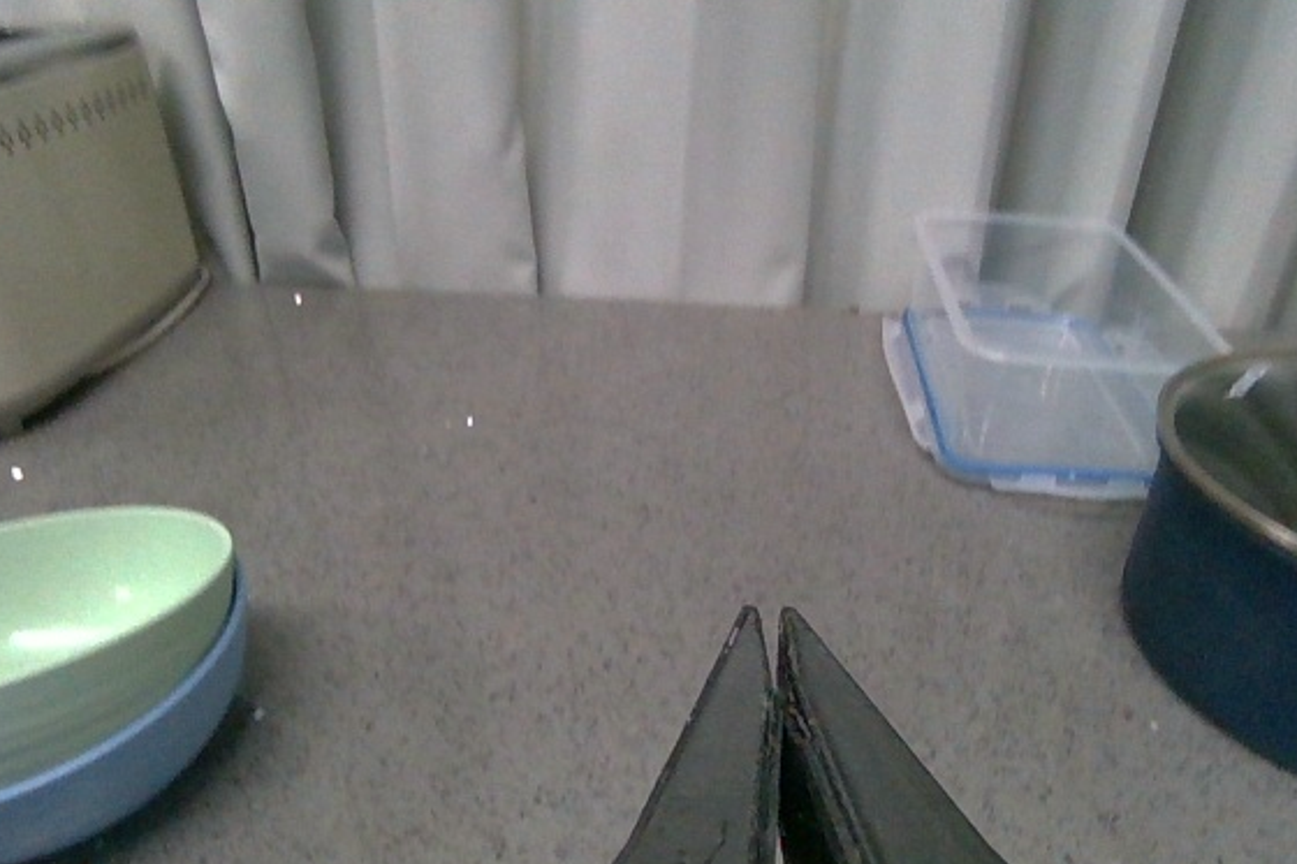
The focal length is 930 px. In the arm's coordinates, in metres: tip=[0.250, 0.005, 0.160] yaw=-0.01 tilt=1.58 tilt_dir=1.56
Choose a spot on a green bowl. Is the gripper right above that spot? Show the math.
Green bowl: pixel (72, 617)
Going straight down, the gripper lands: below the picture
Offset right in the picture ≈ -0.233 m
Offset up in the picture ≈ 0.187 m
Picture right, in the arm's axes = (cos(yaw), sin(yaw)) = (cos(-0.01), sin(-0.01)) = (1.000, -0.010)
Picture up, in the arm's axes = (-sin(yaw), cos(yaw)) = (0.010, 1.000)
Move = offset right · picture right + offset up · picture up = -0.233 · (1.000, -0.010) + 0.187 · (0.010, 1.000) = (-0.231, 0.189) m
Goal = tip + move = (0.250, 0.005) + (-0.231, 0.189) = (0.019, 0.194) m
Length of the move = √((-0.231)² + 0.189²) = 0.298 m
Lined up (within 0.02 m)? 0.298 ≥ 0.02, so no
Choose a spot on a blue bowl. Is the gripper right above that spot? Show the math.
Blue bowl: pixel (26, 821)
Going straight down, the gripper lands: below the picture
Offset right in the picture ≈ -0.185 m
Offset up in the picture ≈ 0.088 m
Picture right, in the arm's axes = (cos(yaw), sin(yaw)) = (cos(-0.01), sin(-0.01)) = (1.000, -0.010)
Picture up, in the arm's axes = (-sin(yaw), cos(yaw)) = (0.010, 1.000)
Move = offset right · picture right + offset up · picture up = -0.185 · (1.000, -0.010) + 0.088 · (0.010, 1.000) = (-0.184, 0.090) m
Goal = tip + move = (0.250, 0.005) + (-0.184, 0.090) = (0.066, 0.095) m
Length of the move = √((-0.184)² + 0.090²) = 0.205 m
Lined up (within 0.02 m)? 0.205 ≥ 0.02, so no
